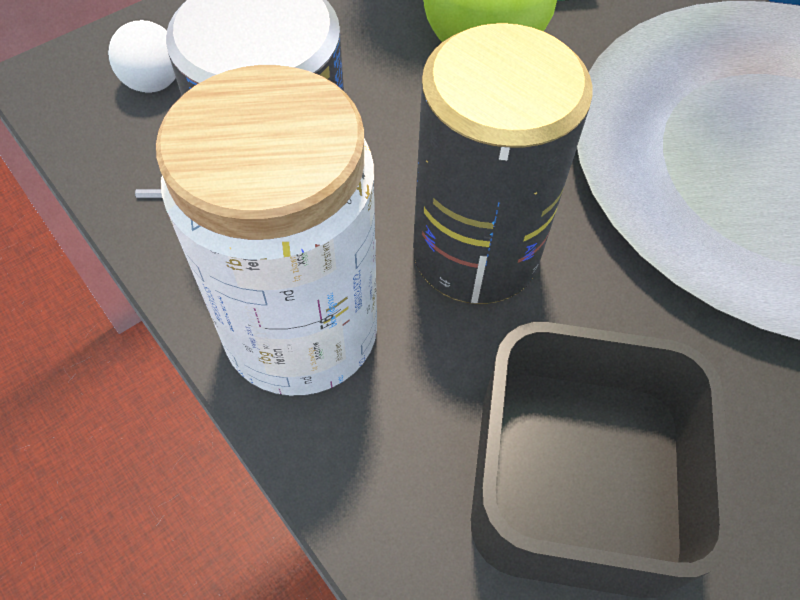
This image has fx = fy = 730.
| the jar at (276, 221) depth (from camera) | 23.0 centimetres |
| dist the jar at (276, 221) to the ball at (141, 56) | 23.8 centimetres |
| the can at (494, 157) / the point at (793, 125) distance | 25.6 centimetres |
